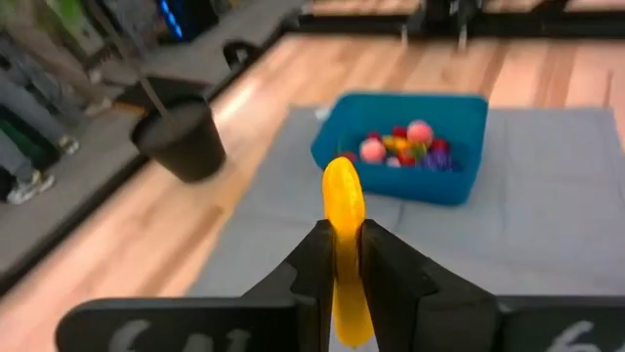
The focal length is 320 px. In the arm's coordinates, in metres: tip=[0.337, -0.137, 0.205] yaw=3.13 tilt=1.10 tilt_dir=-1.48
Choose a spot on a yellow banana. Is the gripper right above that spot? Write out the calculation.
Yellow banana: pixel (344, 210)
Spot straight below the gripper: (345, 234)
Gap right in the image ≈ 0.001 m
Gap up in the image ≈ 0.002 m
Image right, in the arm's axes = (cos(yaw), sin(yaw)) = (cos(3.13), sin(3.13)) = (-1.000, 0.012)
Image up, in the arm's axes = (-sin(yaw), cos(yaw)) = (-0.012, -1.000)
Move = gap right × image right + gap up × image up = 0.001 × (-1.000, 0.012) + 0.002 × (-0.012, -1.000) = (-0.001, -0.002) m
Goal = tip + move = (0.337, -0.137) + (-0.001, -0.002) = (0.336, -0.139) m
Distance to move = √((-0.001)² + (-0.002)²) = 0.002 m
Lined up (within 0.02 m)? 0.002 < 0.02, so yes
